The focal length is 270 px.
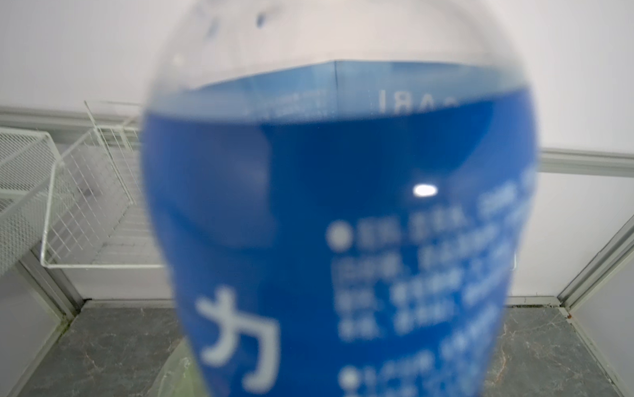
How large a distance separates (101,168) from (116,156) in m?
0.037

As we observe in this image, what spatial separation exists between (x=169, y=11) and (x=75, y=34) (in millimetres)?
115

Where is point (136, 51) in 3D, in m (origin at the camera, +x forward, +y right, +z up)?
(0.352, -0.218, 0.169)

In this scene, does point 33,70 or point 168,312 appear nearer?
point 33,70

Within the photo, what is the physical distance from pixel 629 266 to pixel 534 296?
208 mm

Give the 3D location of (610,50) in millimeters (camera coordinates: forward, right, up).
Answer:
(328, 416, 195)

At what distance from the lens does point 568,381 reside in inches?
20.61

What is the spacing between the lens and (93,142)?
401 millimetres

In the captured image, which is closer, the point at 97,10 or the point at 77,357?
the point at 97,10

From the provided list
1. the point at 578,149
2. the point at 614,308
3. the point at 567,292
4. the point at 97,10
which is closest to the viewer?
the point at 97,10

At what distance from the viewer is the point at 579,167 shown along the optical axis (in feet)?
1.381

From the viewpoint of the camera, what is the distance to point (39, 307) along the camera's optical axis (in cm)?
58.9

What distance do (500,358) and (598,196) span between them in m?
0.377

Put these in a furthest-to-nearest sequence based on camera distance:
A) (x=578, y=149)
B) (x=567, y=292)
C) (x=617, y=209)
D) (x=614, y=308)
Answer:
(x=567, y=292) → (x=614, y=308) → (x=617, y=209) → (x=578, y=149)

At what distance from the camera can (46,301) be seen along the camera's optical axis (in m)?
0.598

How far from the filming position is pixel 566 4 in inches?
11.77

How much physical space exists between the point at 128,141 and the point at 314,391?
0.417m

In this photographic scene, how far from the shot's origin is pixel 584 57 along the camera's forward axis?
1.095ft

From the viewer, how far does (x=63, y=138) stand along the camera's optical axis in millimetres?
402

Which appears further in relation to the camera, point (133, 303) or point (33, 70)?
point (133, 303)

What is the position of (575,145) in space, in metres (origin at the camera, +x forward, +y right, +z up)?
(0.416, 0.450, 0.085)

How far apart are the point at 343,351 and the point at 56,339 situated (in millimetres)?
760

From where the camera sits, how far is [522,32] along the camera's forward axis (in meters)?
0.320
